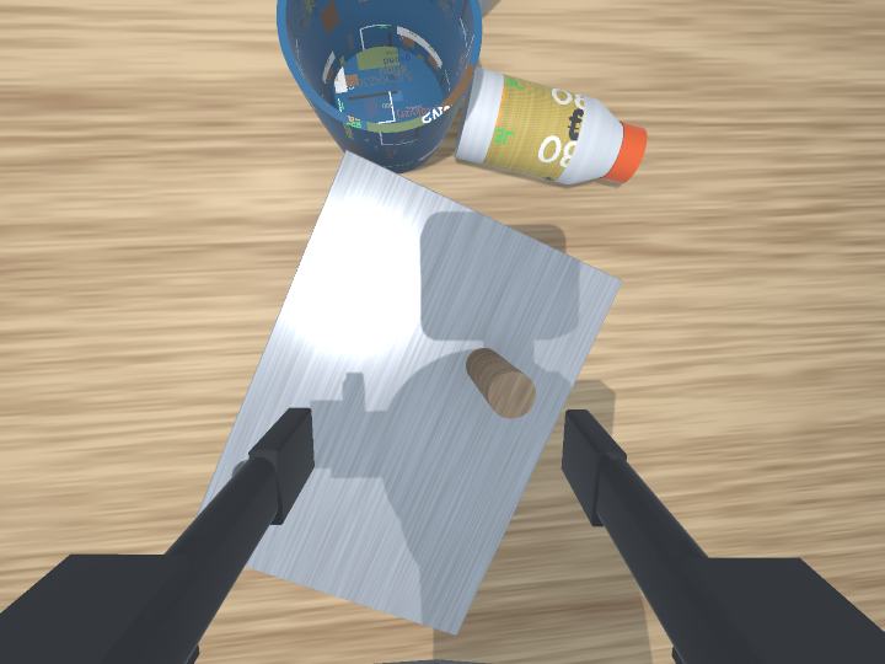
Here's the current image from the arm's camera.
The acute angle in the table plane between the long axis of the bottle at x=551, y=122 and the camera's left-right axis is 11°.
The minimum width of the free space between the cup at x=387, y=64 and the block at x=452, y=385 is 0.005 metres.
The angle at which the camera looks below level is 81°.
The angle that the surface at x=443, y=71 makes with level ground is 86°.
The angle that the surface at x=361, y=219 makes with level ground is 0°.
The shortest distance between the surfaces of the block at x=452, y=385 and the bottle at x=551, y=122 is 0.031 metres.
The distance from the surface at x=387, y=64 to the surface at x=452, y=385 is 0.179 metres.
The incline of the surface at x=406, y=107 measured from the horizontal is 0°.
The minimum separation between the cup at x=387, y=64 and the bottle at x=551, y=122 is 0.004 metres.
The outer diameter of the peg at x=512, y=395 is 0.017 metres.
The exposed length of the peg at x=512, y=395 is 0.053 metres.
